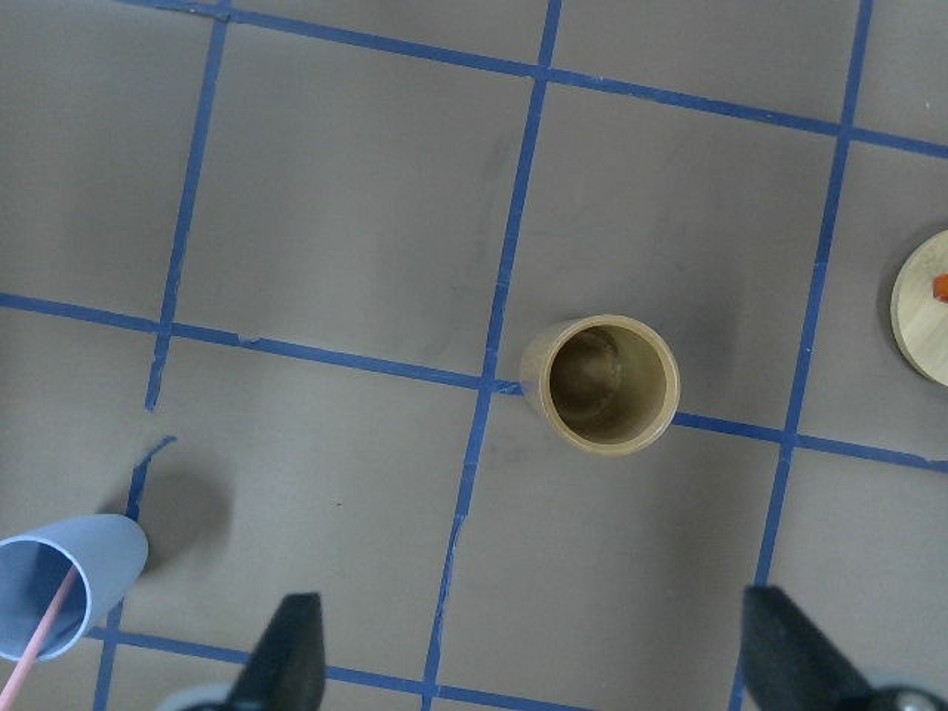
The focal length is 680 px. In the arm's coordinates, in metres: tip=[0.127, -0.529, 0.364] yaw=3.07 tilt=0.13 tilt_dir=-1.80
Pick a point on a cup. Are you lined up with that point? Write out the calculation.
Cup: pixel (113, 554)
Going straight down, the gripper lands at: (485, 446)
Gap right in the picture ≈ -0.252 m
Gap up in the picture ≈ -0.062 m
Picture right, in the arm's axes = (cos(yaw), sin(yaw)) = (cos(3.07), sin(3.07)) = (-0.997, 0.072)
Picture up, in the arm's axes = (-sin(yaw), cos(yaw)) = (-0.072, -0.997)
Move = gap right × picture right + gap up × picture up = -0.252 × (-0.997, 0.072) + (-0.062) × (-0.072, -0.997) = (0.256, 0.044) m
Target = tip + move = (0.127, -0.529) + (0.256, 0.044) = (0.383, -0.485) m
Length of the move = √(0.256² + 0.044²) = 0.260 m
Lined up (within 0.02 m)? 0.260 ≥ 0.02, so no
